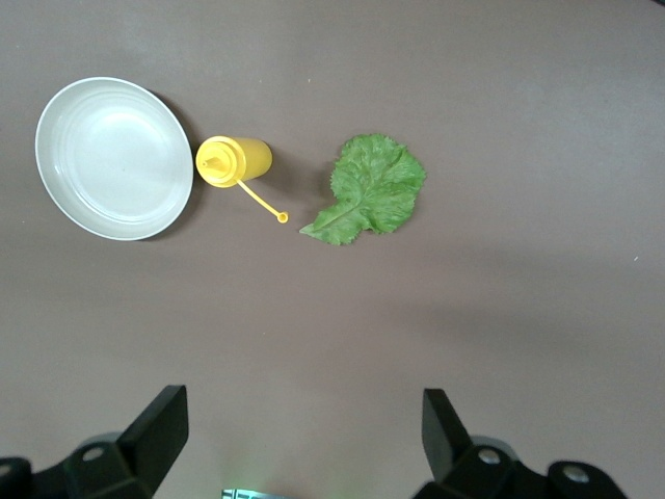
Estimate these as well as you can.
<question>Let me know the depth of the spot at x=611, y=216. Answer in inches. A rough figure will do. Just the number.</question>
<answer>20</answer>
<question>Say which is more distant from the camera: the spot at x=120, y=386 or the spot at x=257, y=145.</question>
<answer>spot at x=120, y=386</answer>
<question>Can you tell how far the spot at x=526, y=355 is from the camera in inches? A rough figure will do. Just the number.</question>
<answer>22</answer>
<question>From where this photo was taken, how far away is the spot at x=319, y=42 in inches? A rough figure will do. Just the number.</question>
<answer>19</answer>
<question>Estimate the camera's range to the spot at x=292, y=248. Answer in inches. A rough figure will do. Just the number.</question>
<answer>21</answer>
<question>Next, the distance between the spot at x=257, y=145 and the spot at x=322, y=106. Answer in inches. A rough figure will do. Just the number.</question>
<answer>4</answer>
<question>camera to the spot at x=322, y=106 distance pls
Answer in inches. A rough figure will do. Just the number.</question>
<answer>19</answer>
